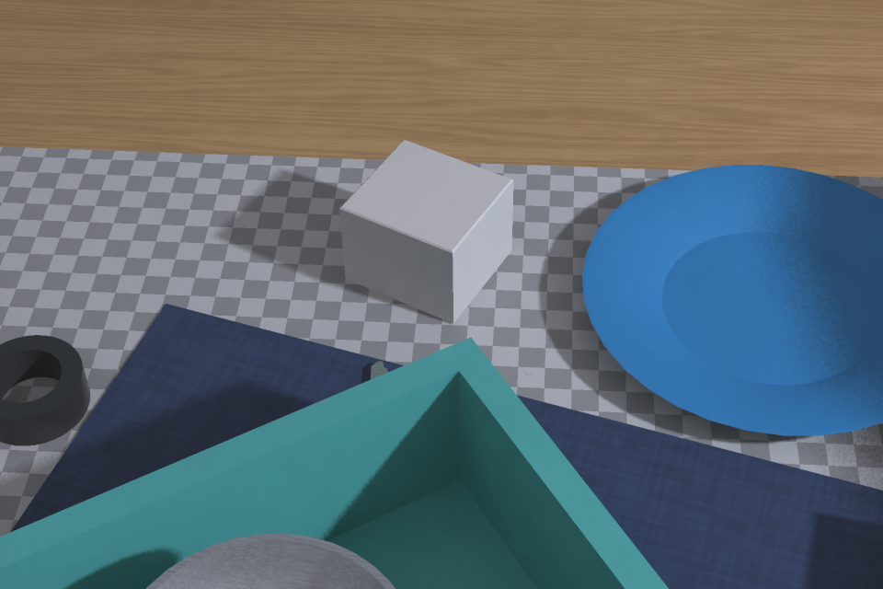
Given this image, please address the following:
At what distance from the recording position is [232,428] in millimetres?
664

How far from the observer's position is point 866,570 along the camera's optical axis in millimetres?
606

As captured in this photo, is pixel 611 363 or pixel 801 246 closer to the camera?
pixel 611 363

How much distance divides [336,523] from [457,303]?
0.457 ft

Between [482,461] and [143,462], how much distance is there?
158mm

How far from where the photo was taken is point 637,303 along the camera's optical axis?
2.309 feet

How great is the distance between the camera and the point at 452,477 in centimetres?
63.4

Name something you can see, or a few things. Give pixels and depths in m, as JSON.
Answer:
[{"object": "plate", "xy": [747, 297], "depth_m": 0.713}]

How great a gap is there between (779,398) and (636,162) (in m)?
1.100

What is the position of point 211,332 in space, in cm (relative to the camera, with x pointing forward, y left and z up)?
(70.6, 11.1, -1.8)

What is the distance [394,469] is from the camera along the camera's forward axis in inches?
23.94

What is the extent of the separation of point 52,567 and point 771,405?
31.8 cm

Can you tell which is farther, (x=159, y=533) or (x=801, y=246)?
(x=801, y=246)

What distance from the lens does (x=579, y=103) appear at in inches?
71.62

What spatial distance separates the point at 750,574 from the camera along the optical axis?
60.5 cm

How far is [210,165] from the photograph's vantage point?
0.795 meters

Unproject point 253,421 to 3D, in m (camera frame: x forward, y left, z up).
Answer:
(0.667, 0.086, -0.058)

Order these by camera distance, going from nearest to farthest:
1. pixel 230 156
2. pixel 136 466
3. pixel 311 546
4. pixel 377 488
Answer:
pixel 311 546
pixel 377 488
pixel 136 466
pixel 230 156
